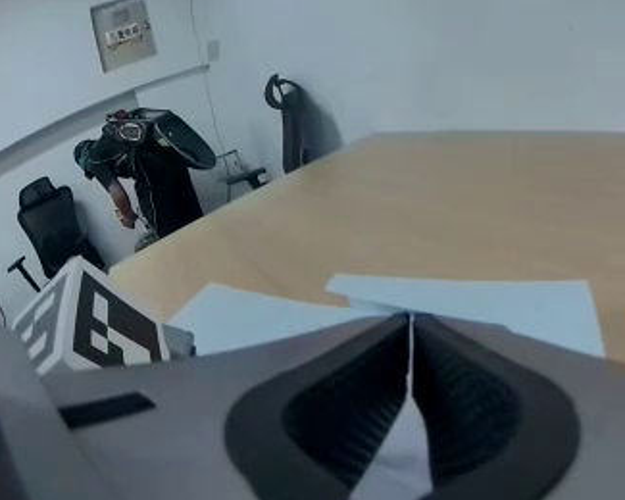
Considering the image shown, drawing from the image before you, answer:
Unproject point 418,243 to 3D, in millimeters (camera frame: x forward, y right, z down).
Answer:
(431, 159, -6)

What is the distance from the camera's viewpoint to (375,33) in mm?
828

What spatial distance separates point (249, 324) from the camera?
430mm

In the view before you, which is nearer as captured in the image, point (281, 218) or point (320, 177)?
point (281, 218)

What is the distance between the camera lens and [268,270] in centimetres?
53.6

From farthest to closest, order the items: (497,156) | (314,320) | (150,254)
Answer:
(150,254) → (497,156) → (314,320)

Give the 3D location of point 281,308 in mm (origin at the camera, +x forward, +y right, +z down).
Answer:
(434, -44, 82)

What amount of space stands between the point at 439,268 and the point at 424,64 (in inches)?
29.13

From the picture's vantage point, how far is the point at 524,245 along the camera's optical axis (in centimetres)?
32.4

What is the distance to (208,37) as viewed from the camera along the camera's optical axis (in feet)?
7.297

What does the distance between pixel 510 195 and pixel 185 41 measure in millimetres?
2915

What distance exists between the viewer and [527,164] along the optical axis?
0.467 meters

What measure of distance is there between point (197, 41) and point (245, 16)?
39.60 inches

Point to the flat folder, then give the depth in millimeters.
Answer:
(499, 308), 209 millimeters

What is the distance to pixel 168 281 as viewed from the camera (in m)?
0.638

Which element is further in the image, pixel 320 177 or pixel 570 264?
pixel 320 177

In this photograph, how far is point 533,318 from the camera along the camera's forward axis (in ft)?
0.603

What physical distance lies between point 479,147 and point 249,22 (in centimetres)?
170.4
